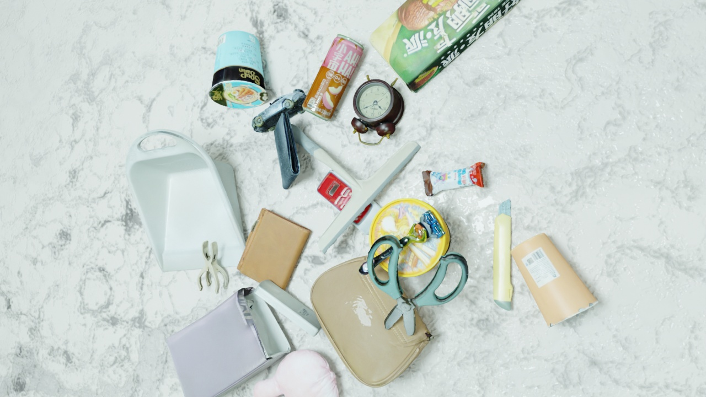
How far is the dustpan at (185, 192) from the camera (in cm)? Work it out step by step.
Opposite edges: (173, 131), (173, 271)
Actual span parallel to the image plane ≈ 26.8 cm
Span in pixels = 271 - 131 = 140 px
Focal length ≈ 510 px
Depth = focal length × actual span / span in pixels = 510 × 26.8 / 140 = 97.6 cm
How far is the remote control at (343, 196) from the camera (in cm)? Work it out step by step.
Opposite edges: (320, 183), (372, 219)
Actual span parallel to the image plane ≈ 11.4 cm
Span in pixels = √((372 - 320)² + (219 - 183)²) = 63 px
Depth = focal length × actual span / span in pixels = 510 × 11.4 / 63 = 92.3 cm
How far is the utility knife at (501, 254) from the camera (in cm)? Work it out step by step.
Opposite edges: (504, 201), (504, 309)
Actual span parallel to the image plane ≈ 17.1 cm
Span in pixels = 309 - 201 = 108 px
Depth = focal length × actual span / span in pixels = 510 × 17.1 / 108 = 80.8 cm
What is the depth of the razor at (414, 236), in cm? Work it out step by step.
Opposite edges: (362, 274), (434, 215)
Actual span parallel to the image plane ≈ 13.7 cm
Span in pixels = √((434 - 362)² + (274 - 215)²) = 93 px
Depth = focal length × actual span / span in pixels = 510 × 13.7 / 93 = 75.1 cm
